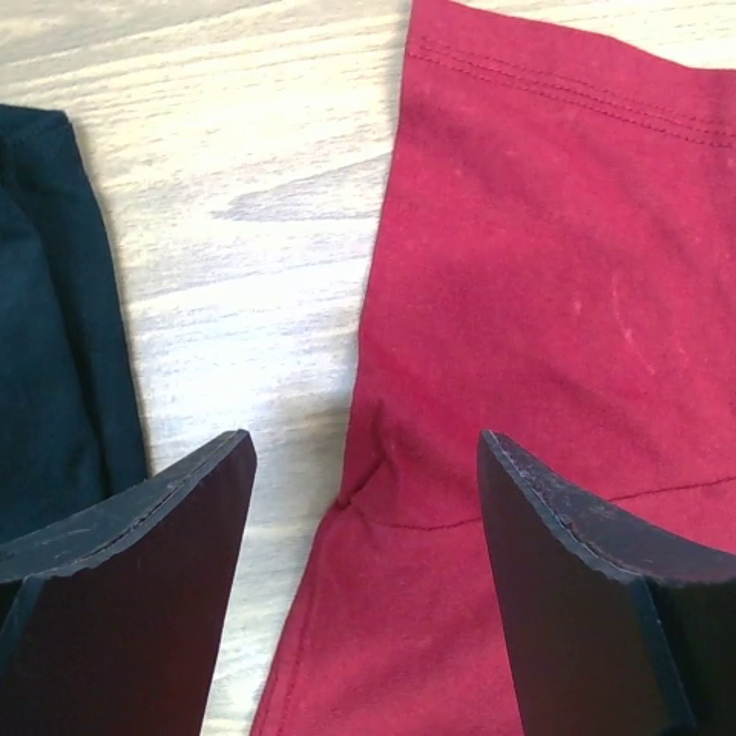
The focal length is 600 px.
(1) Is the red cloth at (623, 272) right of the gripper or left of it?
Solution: right
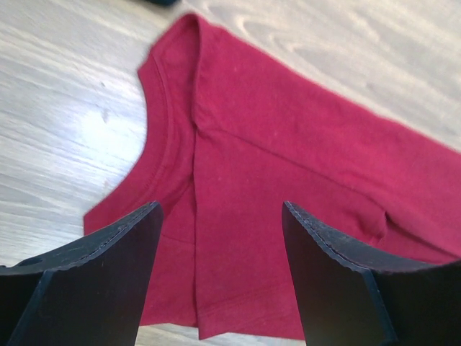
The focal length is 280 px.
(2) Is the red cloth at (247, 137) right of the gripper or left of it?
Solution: right
